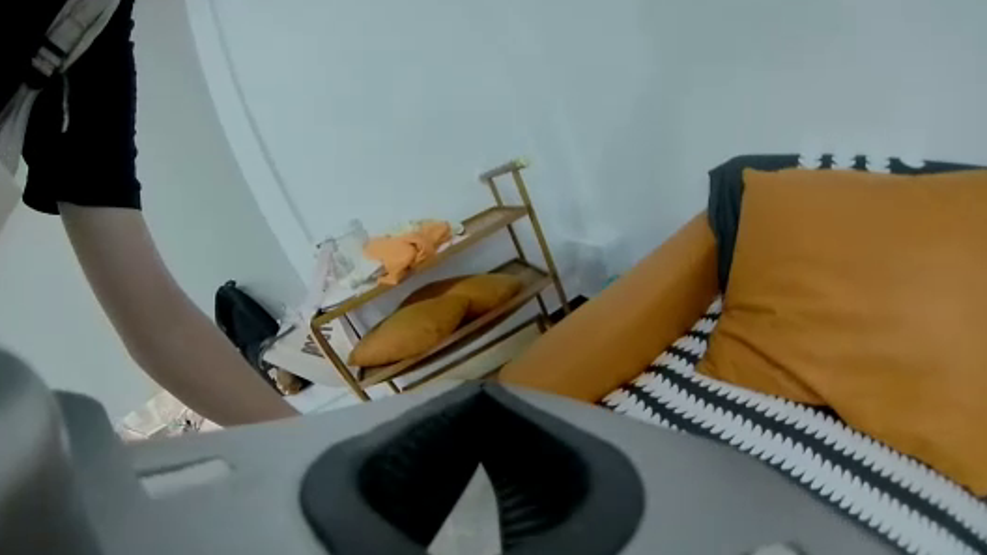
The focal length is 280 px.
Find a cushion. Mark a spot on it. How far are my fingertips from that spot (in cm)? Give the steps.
Where the fingertips would meet: at (463, 377), depth: about 10.7 cm
Cushion: at (421, 326), depth: about 67.3 cm
Ahead = object depth - fingertip depth = 67.3 - 10.7 = 56.6 cm
Right of the fingertips: about -14.0 cm
Down from the fingertips: about 14.9 cm
Distance = sqrt(ahead^2 + right^2 + down^2) = sqrt(56.6^2 + (-14.0)^2 + 14.9^2) = 60.2 cm
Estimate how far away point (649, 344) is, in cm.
47.4
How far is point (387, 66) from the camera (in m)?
0.868
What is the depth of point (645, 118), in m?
0.676
